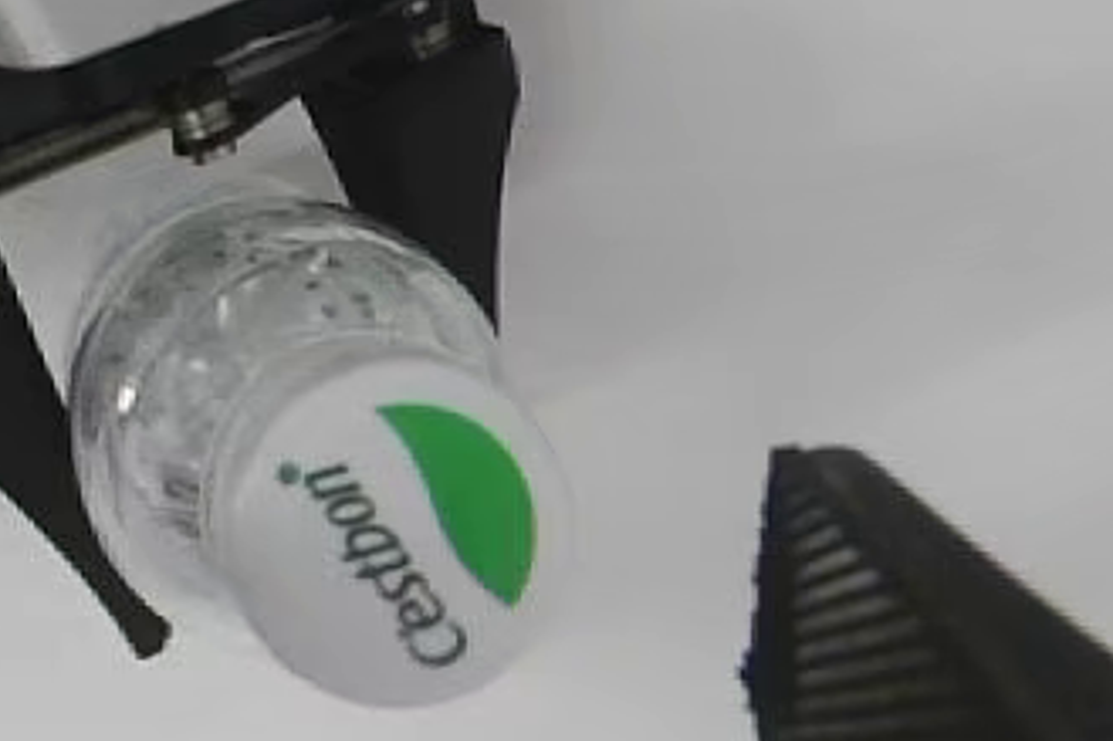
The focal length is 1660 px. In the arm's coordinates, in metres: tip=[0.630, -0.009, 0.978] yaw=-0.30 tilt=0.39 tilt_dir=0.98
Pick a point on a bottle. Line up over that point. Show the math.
Bottle: at (312, 458)
Where the gripper would land: (339, 520)
Error right in the picture: about -0.002 m
Error up in the picture: about 0.006 m
Picture right, in the arm's axes = (cos(yaw), sin(yaw)) = (cos(-0.30), sin(-0.30)) = (0.955, -0.296)
Picture up, in the arm's axes = (-sin(yaw), cos(yaw)) = (0.296, 0.955)
Move = error right * picture right + error up * picture up = -0.002 * (0.955, -0.296) + 0.006 * (0.296, 0.955) = (0.000, 0.006) m
Goal = tip + move = (0.630, -0.009) + (0.000, 0.006) = (0.630, -0.003) m
Length of the move = sqrt(0.000^2 + 0.006^2) = 0.006 m
Lined up before the move (within 0.02 m)? 0.006 < 0.02, so yes
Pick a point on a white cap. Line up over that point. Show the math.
White cap: at (387, 512)
Where the gripper would land: (339, 520)
Error right in the picture: about 0.004 m
Error up in the picture: about 0.000 m
Picture right, in the arm's axes = (cos(yaw), sin(yaw)) = (cos(-0.30), sin(-0.30)) = (0.955, -0.296)
Picture up, in the arm's axes = (-sin(yaw), cos(yaw)) = (0.296, 0.955)
Move = error right * picture right + error up * picture up = 0.004 * (0.955, -0.296) + 0.000 * (0.296, 0.955) = (0.004, -0.001) m
Goal = tip + move = (0.630, -0.009) + (0.004, -0.001) = (0.634, -0.010) m
Length of the move = sqrt(0.004^2 + (-0.001)^2) = 0.004 m
Lined up before the move (within 0.02 m)? 0.004 < 0.02, so yes
